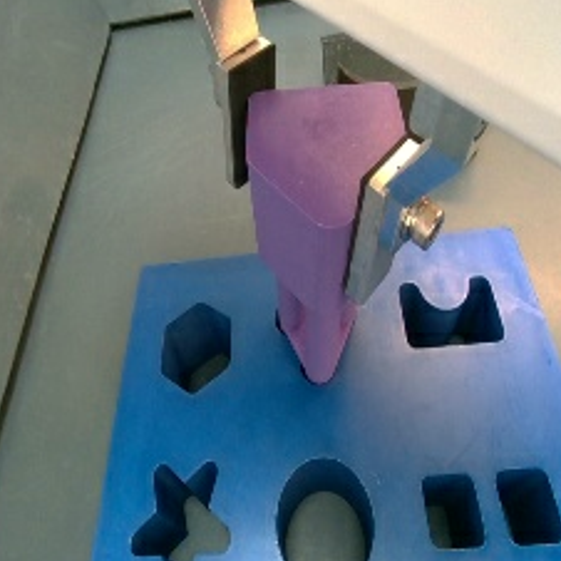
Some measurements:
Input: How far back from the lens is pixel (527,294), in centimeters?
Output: 21.0 cm
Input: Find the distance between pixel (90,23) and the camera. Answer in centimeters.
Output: 44.0 cm
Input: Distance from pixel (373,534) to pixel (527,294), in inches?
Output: 5.1 in
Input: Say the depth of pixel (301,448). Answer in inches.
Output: 7.3 in
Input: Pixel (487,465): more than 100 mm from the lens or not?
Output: Yes
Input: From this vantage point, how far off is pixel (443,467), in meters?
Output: 0.175 m
